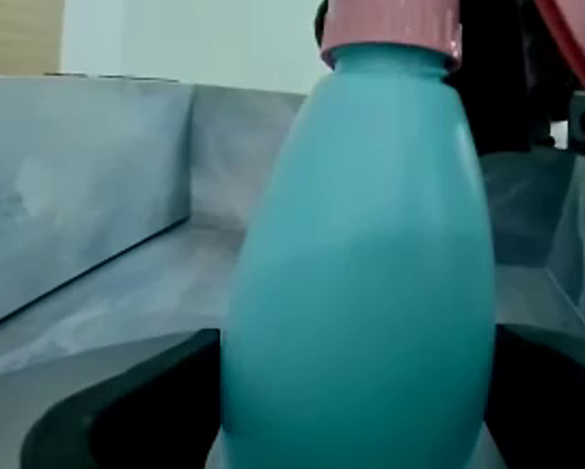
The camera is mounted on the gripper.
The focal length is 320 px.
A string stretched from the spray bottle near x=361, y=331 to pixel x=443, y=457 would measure 0.05 meters.
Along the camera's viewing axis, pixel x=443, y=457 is 0.08 meters out.
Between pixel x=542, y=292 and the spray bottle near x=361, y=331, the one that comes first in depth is the spray bottle near x=361, y=331.
